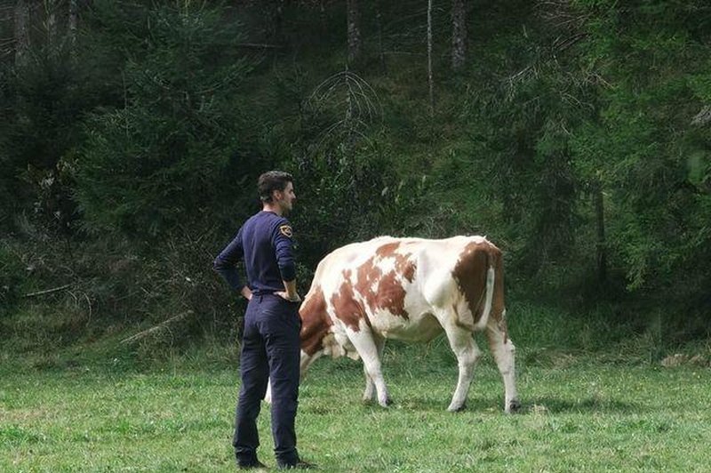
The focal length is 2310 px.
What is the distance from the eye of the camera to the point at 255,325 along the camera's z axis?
17765 millimetres

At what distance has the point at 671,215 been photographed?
1423 inches

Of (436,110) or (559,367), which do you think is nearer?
(559,367)

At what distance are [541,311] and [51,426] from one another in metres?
19.4

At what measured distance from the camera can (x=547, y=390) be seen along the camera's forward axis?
93.2 feet

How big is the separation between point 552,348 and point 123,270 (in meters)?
10.8

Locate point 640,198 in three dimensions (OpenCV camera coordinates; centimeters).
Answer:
(446, -59, 3621)

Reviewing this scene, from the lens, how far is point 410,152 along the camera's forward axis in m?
57.4

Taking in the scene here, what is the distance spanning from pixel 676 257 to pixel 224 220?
30.7ft

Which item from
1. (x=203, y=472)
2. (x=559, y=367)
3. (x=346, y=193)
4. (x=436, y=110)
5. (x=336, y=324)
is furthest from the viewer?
(x=436, y=110)

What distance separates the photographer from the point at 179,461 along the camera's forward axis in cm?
1847

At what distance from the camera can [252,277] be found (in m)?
17.9

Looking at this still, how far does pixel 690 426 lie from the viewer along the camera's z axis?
67.1 ft

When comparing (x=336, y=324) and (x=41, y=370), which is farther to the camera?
(x=41, y=370)

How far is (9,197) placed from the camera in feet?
163

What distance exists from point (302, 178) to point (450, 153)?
12570 millimetres

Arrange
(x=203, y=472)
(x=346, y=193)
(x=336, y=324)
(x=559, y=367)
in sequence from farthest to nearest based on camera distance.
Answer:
(x=346, y=193) > (x=559, y=367) > (x=336, y=324) > (x=203, y=472)

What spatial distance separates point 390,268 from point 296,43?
144 ft

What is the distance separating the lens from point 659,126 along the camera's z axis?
1428 inches

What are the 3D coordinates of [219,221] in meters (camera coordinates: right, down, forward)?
(-2.42, -0.26, 41.32)

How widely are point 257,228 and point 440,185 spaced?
35.2 meters

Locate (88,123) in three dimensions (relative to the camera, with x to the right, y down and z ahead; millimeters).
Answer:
(-5539, -2350, 47941)

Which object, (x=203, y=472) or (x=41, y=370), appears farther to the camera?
(x=41, y=370)
